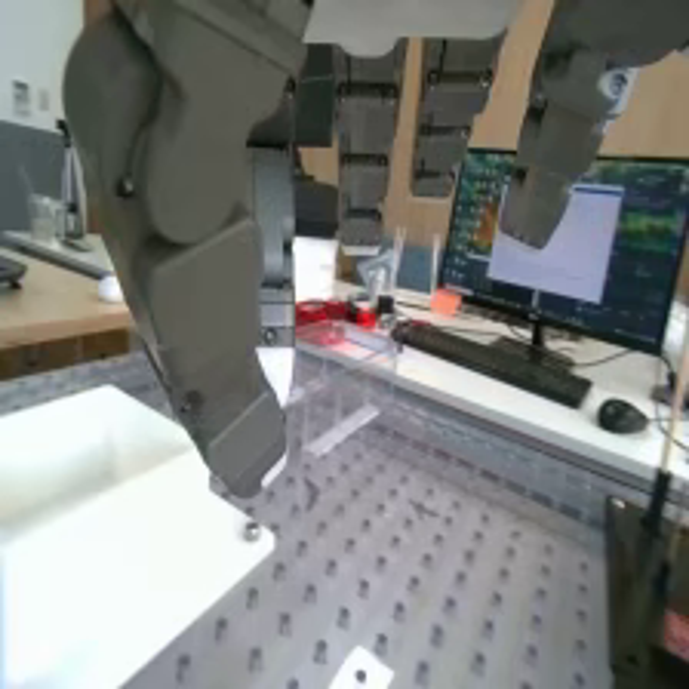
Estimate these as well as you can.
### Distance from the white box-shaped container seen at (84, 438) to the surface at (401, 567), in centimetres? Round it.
23

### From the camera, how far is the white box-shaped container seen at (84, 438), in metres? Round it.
0.29

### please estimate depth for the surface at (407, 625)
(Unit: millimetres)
248

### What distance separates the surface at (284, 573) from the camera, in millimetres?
269

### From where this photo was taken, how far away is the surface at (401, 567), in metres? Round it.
0.29

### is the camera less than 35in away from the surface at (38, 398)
yep

